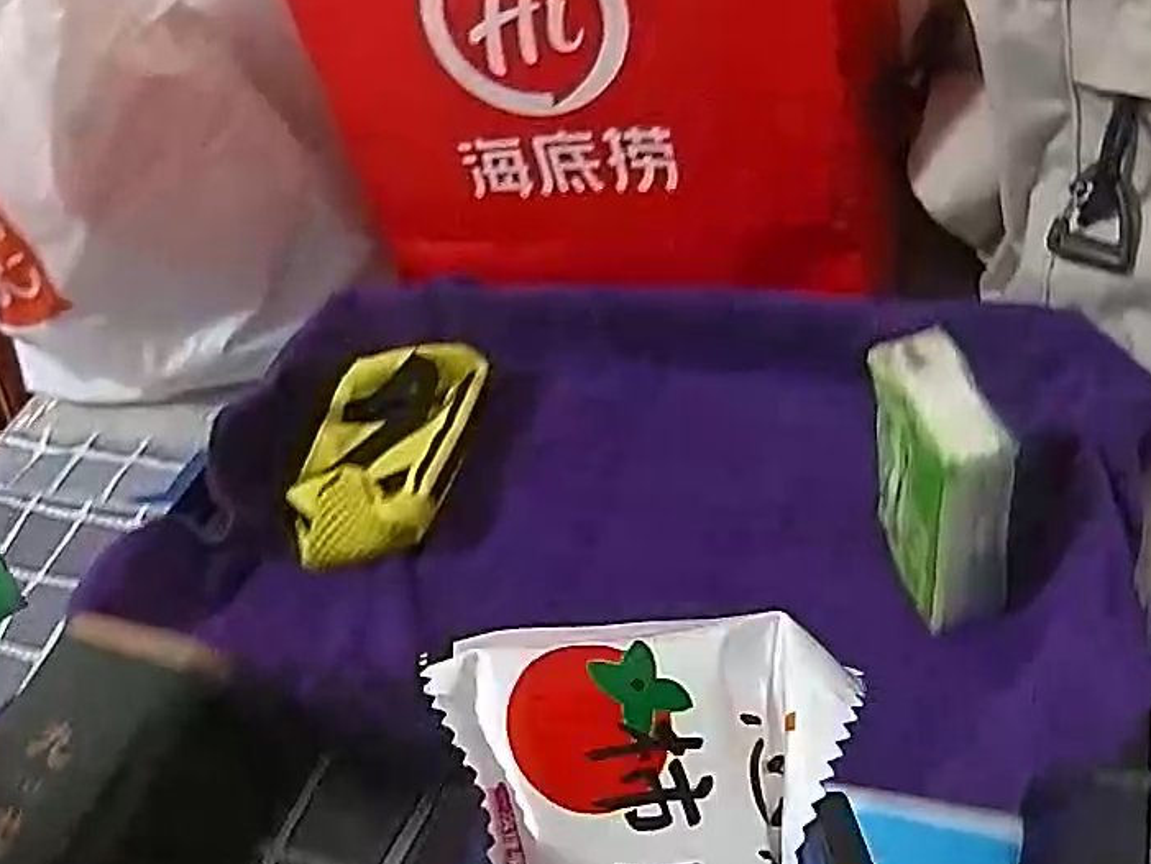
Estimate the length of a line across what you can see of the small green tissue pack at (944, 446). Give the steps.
Actual size ≈ 8.8 cm
Opposite edges: (934, 329), (961, 625)
Apparent size = √((961 − 934)² + (625 − 329)²) = 297 px
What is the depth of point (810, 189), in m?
0.354
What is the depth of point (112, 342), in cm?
44.0
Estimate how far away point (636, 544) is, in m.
0.353
